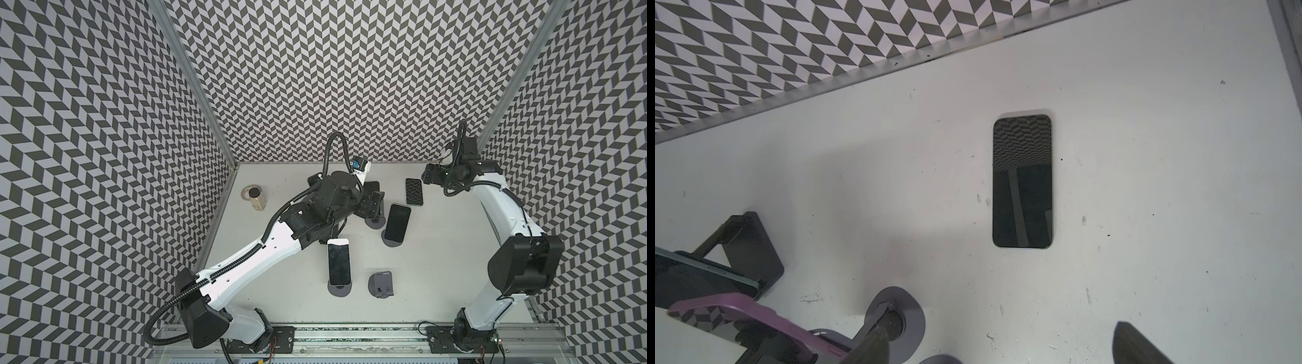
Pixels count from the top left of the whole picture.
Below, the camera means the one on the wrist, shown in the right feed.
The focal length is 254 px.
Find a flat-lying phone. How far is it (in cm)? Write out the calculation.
Position in the image: (1021, 180)
Endpoints: (992, 181), (1052, 181)
Apparent span = 1052 - 992 = 60 px
Actual span ≈ 6.9 cm
Distance = focal length · actual span / apparent span = 254 · 6.9 / 60 = 29.2 cm
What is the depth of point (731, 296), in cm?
17.7
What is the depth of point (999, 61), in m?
0.334
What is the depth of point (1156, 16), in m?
0.294
